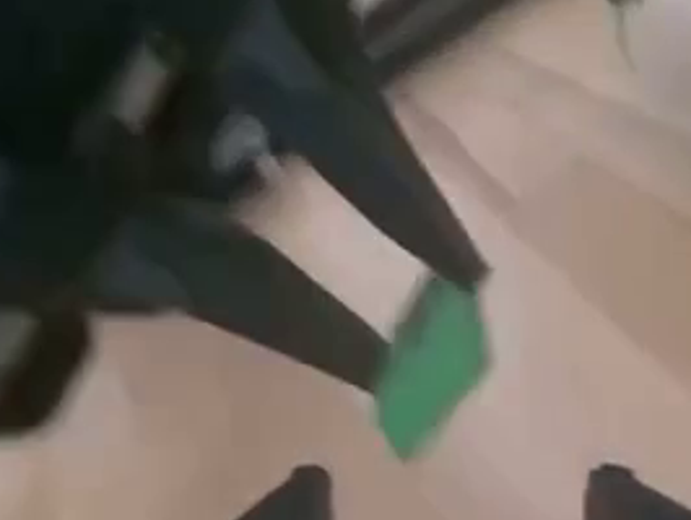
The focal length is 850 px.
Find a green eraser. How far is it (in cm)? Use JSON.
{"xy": [437, 362], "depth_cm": 12.8}
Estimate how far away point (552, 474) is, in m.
0.274
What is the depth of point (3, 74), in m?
0.153
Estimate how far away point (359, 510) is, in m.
0.300
